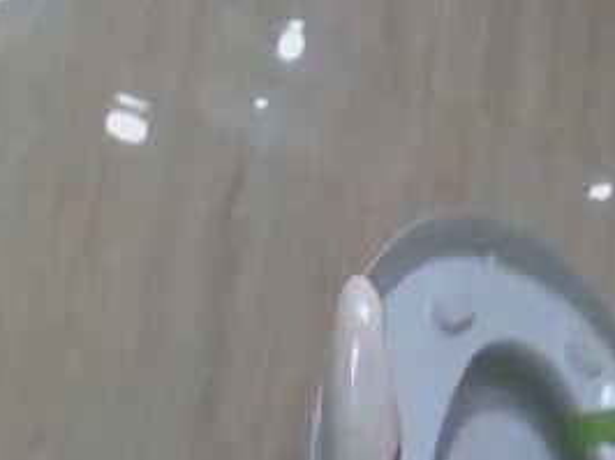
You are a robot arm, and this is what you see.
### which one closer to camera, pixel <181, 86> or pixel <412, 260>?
Pixel <412, 260>.

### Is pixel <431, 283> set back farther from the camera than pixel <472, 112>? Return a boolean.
False

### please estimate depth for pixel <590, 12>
112.4 centimeters.

